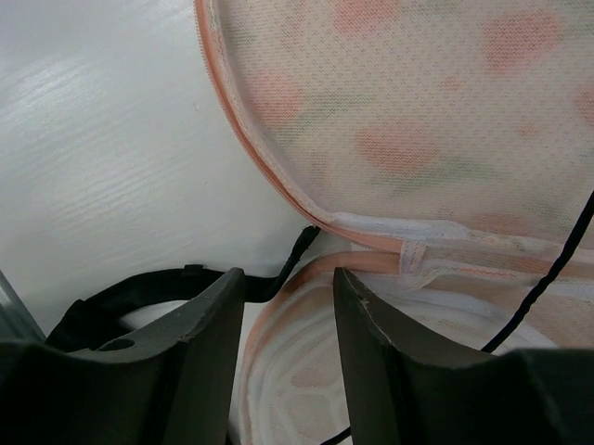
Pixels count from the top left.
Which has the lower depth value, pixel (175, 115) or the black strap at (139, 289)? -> Pixel (175, 115)
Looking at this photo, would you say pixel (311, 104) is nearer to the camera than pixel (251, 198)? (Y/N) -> Y
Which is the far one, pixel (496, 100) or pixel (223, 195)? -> Pixel (223, 195)
